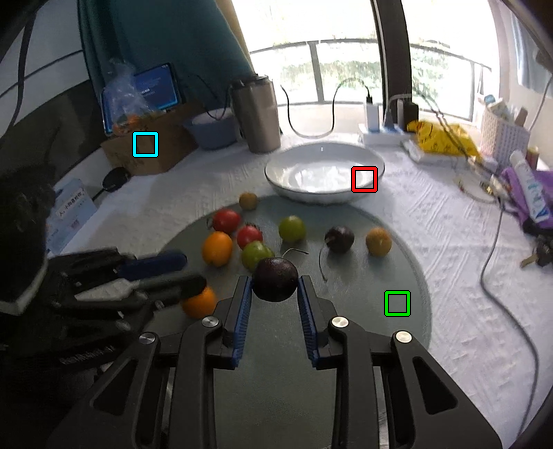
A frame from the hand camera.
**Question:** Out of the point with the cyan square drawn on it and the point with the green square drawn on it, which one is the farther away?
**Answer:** point with the cyan square drawn on it

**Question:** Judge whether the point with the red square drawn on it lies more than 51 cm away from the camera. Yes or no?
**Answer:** no

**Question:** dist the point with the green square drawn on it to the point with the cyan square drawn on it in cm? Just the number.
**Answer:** 54

